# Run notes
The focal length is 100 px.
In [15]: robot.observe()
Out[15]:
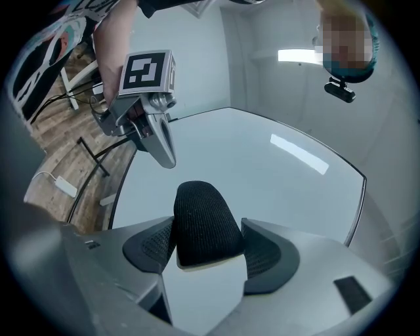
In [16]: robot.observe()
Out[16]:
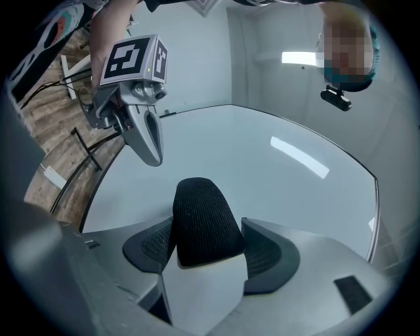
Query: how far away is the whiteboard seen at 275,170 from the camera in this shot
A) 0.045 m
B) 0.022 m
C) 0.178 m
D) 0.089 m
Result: C
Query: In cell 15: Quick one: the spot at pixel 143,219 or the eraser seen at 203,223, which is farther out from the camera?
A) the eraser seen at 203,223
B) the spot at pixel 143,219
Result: B
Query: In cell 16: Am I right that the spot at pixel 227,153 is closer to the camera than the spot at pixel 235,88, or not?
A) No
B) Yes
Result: B
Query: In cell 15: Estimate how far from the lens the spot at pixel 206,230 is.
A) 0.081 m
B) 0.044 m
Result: A
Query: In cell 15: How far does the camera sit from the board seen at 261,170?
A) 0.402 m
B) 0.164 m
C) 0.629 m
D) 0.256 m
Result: D
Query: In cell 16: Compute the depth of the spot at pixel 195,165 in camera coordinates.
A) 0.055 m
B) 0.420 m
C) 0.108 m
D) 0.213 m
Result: D
